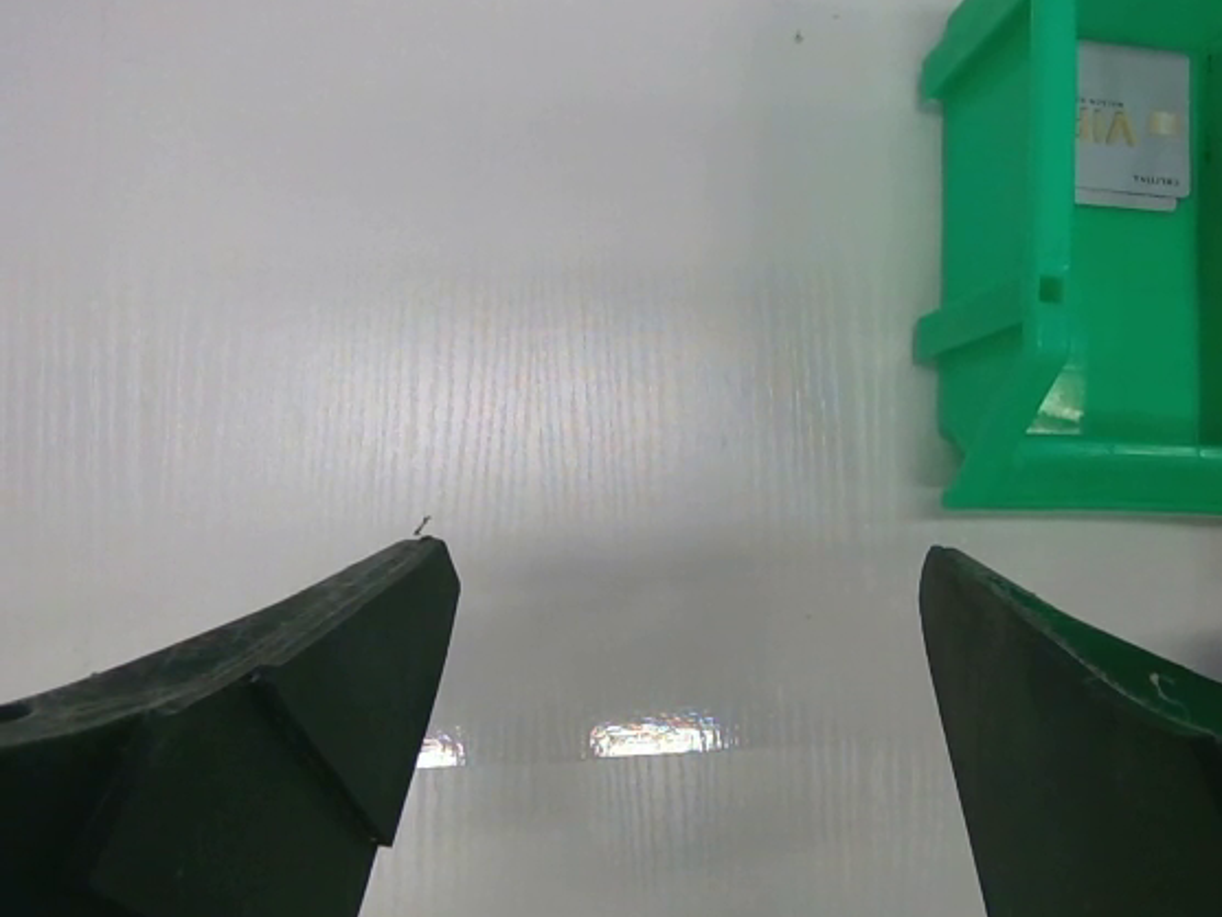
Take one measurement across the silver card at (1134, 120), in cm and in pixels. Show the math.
Physical size: about 5.5 cm
Edge pixels: (1131, 204), (1137, 48)
Apparent size = sqrt((1137 - 1131)^2 + (204 - 48)^2) = 156 px
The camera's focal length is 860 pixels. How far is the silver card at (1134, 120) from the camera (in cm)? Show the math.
Depth = focal length * physical size / apparent size = 860 * 5.5 / 156 = 30.3 cm
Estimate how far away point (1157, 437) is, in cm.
30.4
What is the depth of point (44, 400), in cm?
24.7
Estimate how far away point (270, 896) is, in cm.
9.0
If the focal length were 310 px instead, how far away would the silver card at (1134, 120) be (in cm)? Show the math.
Depth = focal length * physical size / apparent size = 310 * 5.5 / 156 = 10.9 cm
